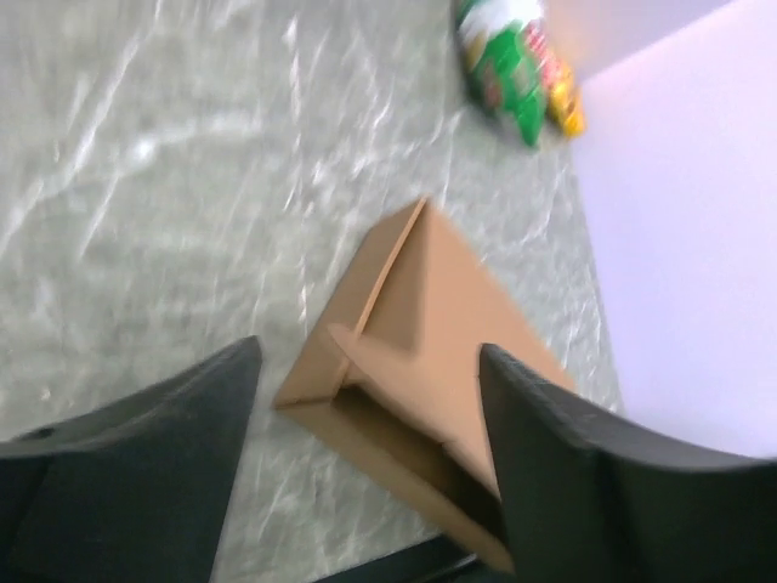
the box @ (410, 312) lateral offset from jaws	right 1.9 cm
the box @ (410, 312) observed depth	29.5 cm
